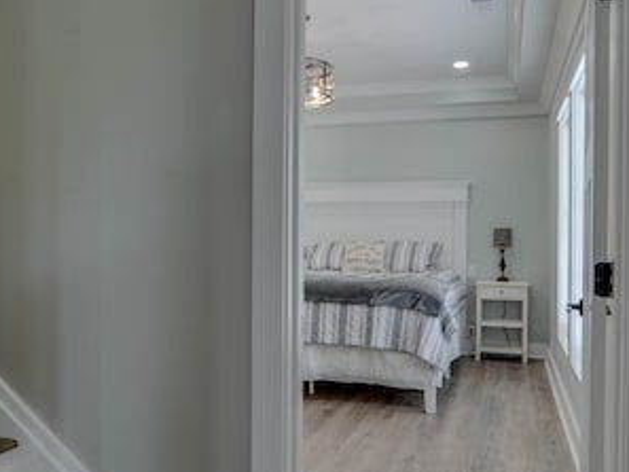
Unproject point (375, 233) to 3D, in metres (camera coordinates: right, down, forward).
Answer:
(0.67, -0.02, 6.02)

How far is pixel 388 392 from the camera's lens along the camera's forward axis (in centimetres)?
424

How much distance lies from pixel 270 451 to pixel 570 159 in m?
3.23

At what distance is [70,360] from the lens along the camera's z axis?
5.68 feet

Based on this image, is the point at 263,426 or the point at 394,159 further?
the point at 394,159

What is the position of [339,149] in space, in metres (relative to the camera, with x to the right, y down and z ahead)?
(0.30, -0.95, 6.20)

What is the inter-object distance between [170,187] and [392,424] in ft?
8.10

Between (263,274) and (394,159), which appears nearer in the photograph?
(263,274)

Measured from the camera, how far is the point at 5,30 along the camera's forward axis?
1.80 meters

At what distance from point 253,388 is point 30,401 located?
2.47 feet

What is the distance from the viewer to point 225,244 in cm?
156

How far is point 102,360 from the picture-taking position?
1.69 metres

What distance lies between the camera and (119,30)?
1.68m

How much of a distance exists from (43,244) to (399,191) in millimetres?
4494

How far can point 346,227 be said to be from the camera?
242 inches

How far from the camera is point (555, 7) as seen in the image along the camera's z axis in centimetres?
313

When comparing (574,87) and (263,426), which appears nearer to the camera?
(263,426)

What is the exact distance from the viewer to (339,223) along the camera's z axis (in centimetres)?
618

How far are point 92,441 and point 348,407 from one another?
2.41 m

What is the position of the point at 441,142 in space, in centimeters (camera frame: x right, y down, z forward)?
(133, -96, 579)

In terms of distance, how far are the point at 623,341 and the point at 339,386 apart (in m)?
3.36

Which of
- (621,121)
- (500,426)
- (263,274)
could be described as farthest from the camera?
(500,426)

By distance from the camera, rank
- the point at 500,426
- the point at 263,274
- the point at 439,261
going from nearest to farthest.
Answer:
the point at 263,274
the point at 500,426
the point at 439,261
